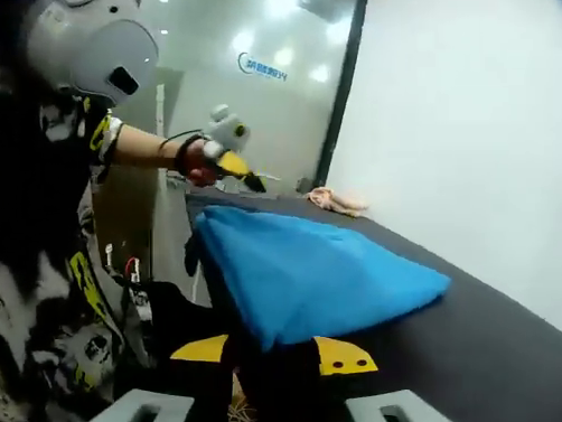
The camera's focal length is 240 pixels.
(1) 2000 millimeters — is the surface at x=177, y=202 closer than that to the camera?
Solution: yes
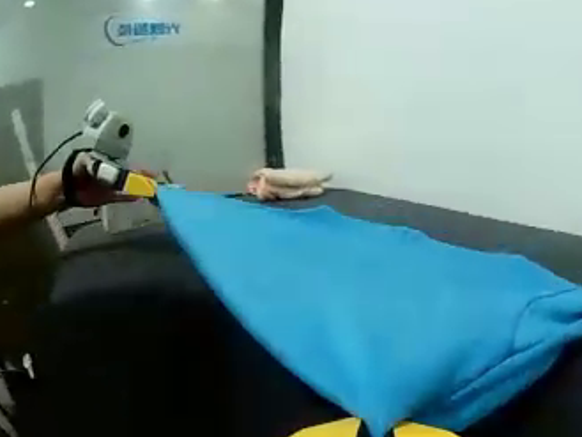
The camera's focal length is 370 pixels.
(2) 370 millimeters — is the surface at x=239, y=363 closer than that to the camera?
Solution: yes
